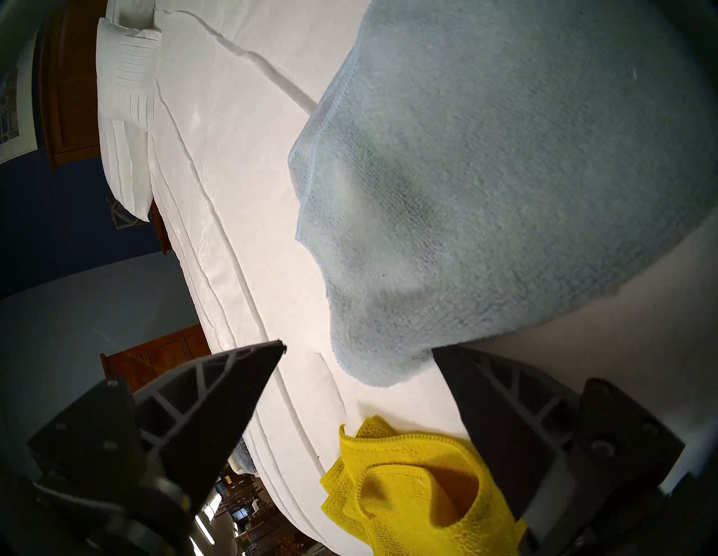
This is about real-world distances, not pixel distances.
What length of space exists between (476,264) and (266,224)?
0.675 feet

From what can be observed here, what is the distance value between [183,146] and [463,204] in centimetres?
59.1

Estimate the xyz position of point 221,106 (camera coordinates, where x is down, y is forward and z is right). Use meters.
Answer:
(-0.187, 0.283, -0.151)

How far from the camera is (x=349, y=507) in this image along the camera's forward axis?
152mm

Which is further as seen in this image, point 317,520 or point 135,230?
point 135,230

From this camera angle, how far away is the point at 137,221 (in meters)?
1.62

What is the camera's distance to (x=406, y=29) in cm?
8.7

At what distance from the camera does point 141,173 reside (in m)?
1.03

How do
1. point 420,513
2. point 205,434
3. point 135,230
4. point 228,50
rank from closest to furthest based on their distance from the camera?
point 205,434 < point 420,513 < point 228,50 < point 135,230

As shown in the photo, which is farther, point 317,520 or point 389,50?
point 317,520

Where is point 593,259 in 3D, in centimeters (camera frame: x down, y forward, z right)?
(-0.3, 6.4, 6.3)

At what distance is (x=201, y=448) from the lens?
0.208 ft

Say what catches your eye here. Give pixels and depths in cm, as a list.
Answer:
- blue towel (486, 174): 8.2 cm

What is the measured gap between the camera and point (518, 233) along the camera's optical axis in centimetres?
7.8

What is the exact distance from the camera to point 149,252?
7.369 ft

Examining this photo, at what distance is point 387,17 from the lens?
9.1cm

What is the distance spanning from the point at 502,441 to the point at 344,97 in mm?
147

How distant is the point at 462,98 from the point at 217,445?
0.421 feet
